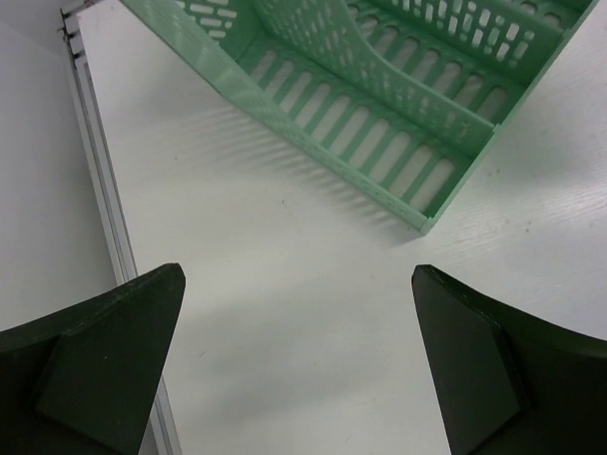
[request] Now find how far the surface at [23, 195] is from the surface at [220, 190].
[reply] 23.1 centimetres
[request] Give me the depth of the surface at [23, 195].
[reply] 44.0 centimetres
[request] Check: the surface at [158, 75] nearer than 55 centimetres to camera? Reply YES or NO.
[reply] YES
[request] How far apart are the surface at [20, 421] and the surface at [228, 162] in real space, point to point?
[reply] 35.2 centimetres
